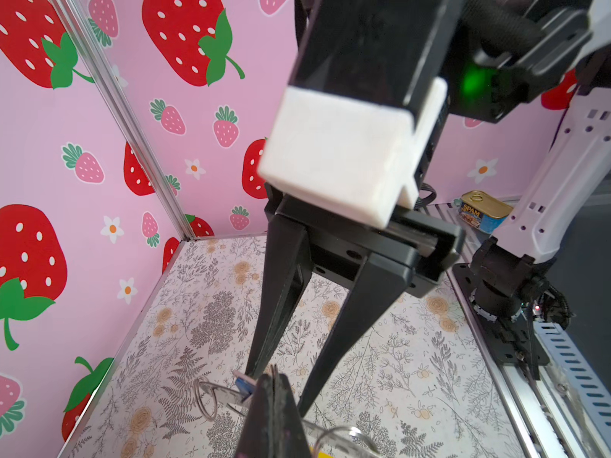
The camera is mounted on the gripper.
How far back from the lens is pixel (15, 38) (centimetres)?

Around 41 cm.

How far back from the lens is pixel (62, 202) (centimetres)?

Around 46 cm.

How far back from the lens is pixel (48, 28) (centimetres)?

Around 46 cm.

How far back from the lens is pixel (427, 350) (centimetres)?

Around 47 cm.

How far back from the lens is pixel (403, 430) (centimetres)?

Around 39 cm.

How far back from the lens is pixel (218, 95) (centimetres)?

Around 59 cm.

